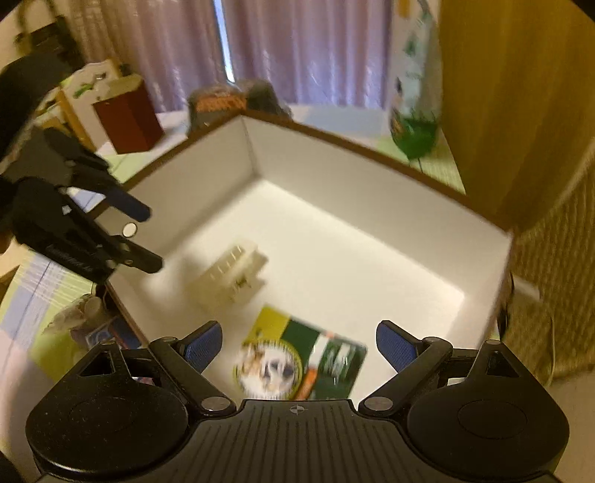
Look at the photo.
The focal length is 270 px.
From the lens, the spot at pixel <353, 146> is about 25.0 centimetres away.
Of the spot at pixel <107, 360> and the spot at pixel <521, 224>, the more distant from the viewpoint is the spot at pixel <521, 224>.
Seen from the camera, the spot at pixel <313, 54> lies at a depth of 111.2 centimetres.
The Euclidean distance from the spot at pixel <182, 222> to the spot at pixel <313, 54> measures 125.1 centimetres.
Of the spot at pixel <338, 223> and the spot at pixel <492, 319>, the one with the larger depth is the spot at pixel <338, 223>.
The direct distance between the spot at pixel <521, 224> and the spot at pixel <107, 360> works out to 100.0 centimetres.
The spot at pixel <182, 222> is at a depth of 34.5 centimetres.
